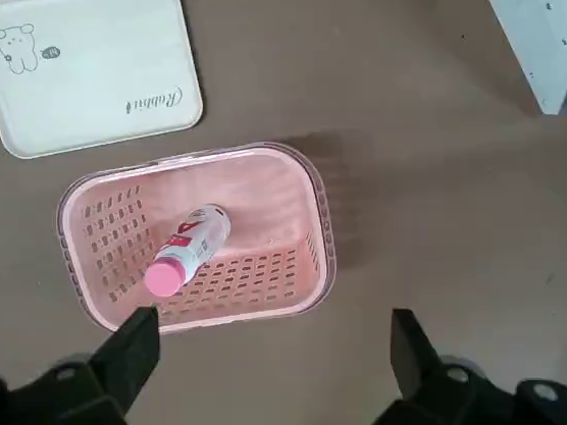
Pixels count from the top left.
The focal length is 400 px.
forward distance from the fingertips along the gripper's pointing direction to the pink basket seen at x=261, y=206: 44.1cm.
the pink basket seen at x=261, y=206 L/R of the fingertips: Left.
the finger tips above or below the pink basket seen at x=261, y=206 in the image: Below.
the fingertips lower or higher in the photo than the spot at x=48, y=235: Lower.
